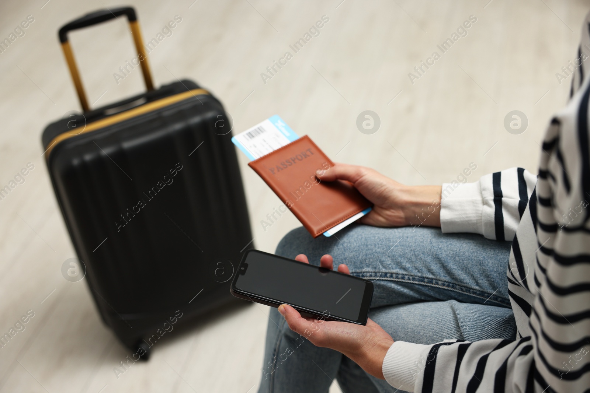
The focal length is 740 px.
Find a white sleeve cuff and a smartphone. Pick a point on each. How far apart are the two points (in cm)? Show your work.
White sleeve cuff: at (461, 208), depth: about 86.4 cm
Smartphone: at (302, 288), depth: about 84.9 cm
Gap across the image: about 20.8 cm
Depth gap = 86.4 - 84.9 = 1.5 cm
Distance = sqrt(gap across the image^2 + depth gap^2) = sqrt(20.8^2 + 1.5^2) = 20.9 cm
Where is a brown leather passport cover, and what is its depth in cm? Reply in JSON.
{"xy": [307, 186], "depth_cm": 92.9}
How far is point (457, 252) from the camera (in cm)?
85.5
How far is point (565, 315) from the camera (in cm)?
62.5
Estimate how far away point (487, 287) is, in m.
0.837
